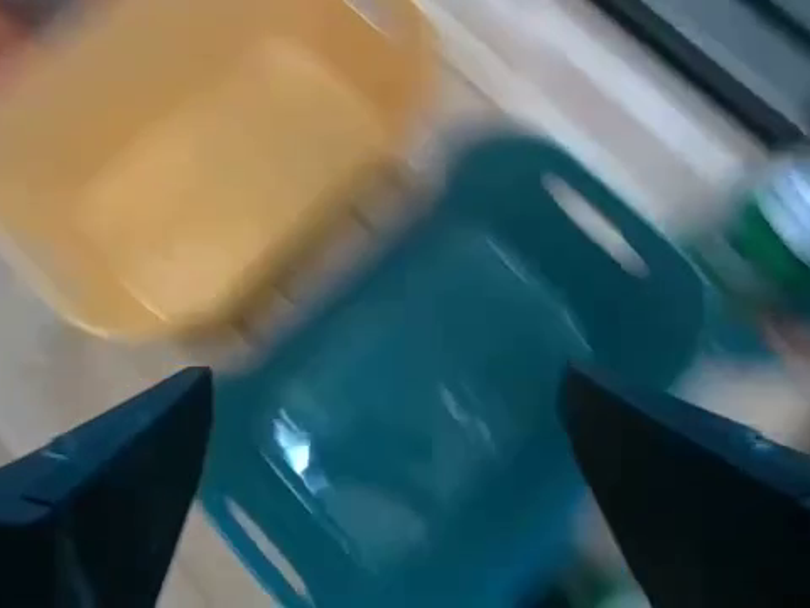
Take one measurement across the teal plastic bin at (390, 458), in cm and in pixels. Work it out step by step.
Real span ≈ 20.9 cm
Edges: (347, 286), (569, 525)
Span in pixels = sqrt((569 - 347)^2 + (525 - 286)^2) = 326 px
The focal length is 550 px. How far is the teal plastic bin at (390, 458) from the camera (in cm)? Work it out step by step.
Distance = focal length * real span / span in pixels = 550 * 20.9 / 326 = 35.3 cm
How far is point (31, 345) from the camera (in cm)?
41.1
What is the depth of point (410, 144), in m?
0.44
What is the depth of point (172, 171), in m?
0.43
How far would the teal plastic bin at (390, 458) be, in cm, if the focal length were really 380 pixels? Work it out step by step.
Distance = focal length * real span / span in pixels = 380 * 20.9 / 326 = 24.4 cm
